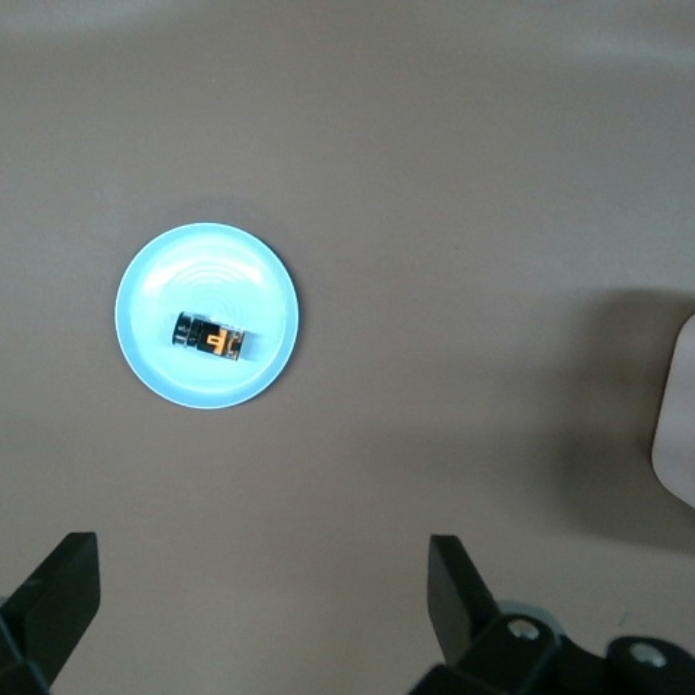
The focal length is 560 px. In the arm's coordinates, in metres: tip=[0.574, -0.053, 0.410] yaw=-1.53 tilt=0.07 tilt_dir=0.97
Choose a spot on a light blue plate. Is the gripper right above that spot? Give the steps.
Light blue plate: at (209, 268)
Spot straight below the gripper: (312, 395)
Gap right in the picture ~ -0.102 m
Gap up in the picture ~ 0.131 m
Picture right, in the arm's axes = (cos(yaw), sin(yaw)) = (cos(-1.53), sin(-1.53)) = (0.041, -0.999)
Picture up, in the arm's axes = (-sin(yaw), cos(yaw)) = (0.999, 0.041)
Move = gap right * picture right + gap up * picture up = -0.102 * (0.041, -0.999) + 0.131 * (0.999, 0.041) = (0.127, 0.107) m
New position = tip + move = (0.574, -0.053) + (0.127, 0.107) = (0.701, 0.054) m
Distance to move = sqrt(0.127**2 + 0.107**2) = 0.166 m
Lined up (within 0.02 m)? 0.166 >= 0.02, so no
